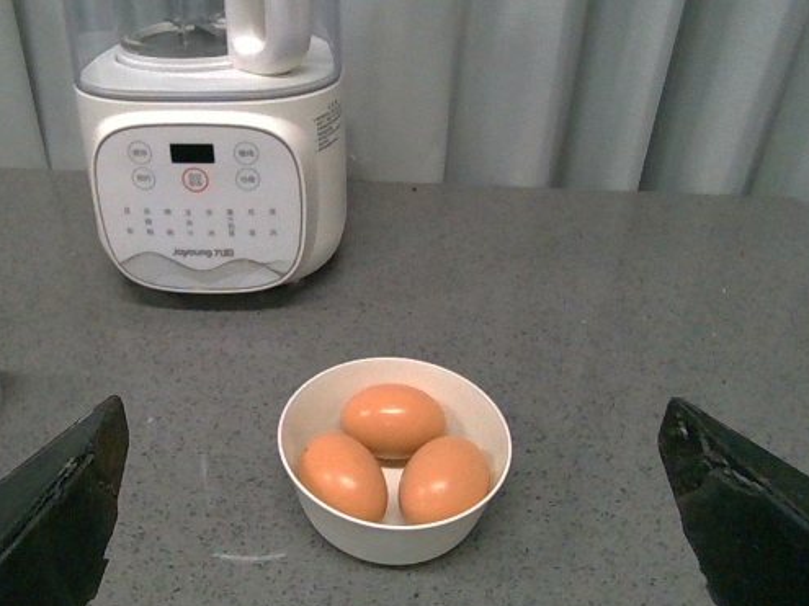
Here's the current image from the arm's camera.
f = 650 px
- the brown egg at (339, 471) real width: 0.034 m.
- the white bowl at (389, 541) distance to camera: 0.299 m.
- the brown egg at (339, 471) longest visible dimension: 0.050 m.
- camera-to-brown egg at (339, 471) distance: 0.320 m.
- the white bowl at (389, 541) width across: 0.117 m.
